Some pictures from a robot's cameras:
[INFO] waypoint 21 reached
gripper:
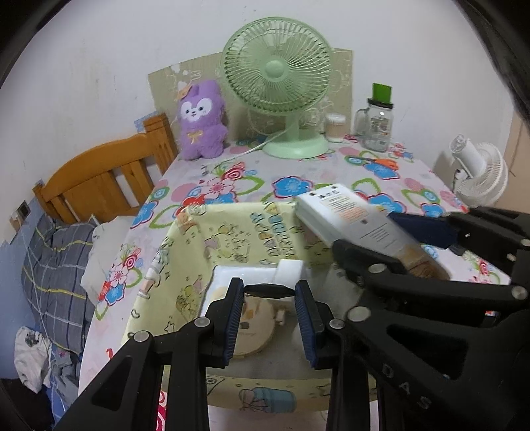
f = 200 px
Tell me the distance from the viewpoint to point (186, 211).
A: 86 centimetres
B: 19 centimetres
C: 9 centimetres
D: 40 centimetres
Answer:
B
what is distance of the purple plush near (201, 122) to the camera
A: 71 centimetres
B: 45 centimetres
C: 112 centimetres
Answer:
B
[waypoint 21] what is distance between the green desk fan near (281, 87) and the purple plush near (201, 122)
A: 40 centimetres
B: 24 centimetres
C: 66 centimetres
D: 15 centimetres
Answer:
B
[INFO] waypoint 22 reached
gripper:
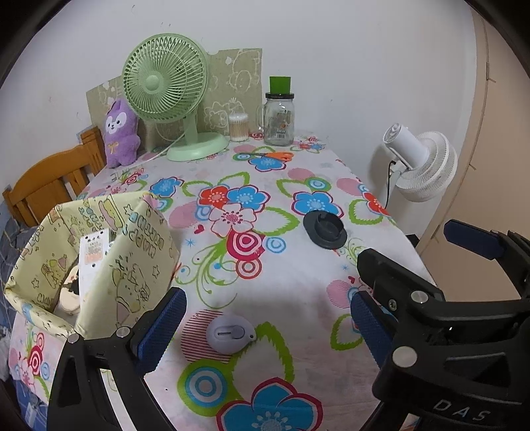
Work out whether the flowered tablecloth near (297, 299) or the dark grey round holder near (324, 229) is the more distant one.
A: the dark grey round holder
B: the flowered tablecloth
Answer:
A
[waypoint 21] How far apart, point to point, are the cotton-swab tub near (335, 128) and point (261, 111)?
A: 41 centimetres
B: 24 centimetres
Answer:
B
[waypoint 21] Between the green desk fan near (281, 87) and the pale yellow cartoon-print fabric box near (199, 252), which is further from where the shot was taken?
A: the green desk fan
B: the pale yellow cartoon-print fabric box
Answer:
A
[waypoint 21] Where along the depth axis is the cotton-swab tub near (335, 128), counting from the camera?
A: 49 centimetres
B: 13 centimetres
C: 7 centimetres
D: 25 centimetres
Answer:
A
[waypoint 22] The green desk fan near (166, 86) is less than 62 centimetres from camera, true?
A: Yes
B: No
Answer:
A
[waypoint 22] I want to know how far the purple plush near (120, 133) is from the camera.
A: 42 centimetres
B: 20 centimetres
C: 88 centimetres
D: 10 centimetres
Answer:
A
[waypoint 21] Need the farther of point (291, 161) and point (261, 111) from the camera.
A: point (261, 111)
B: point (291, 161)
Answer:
B
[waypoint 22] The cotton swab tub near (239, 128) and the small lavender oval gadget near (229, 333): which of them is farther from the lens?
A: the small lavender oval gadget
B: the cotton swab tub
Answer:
B
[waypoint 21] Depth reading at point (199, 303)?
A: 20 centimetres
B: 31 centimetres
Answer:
A
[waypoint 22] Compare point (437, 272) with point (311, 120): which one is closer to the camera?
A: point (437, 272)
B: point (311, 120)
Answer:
B
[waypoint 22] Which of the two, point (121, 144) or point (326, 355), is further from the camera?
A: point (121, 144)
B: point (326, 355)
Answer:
A
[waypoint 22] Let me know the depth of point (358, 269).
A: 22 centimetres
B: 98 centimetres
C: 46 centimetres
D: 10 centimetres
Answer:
D
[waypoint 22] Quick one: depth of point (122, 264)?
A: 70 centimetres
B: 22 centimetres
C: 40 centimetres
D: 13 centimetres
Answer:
D
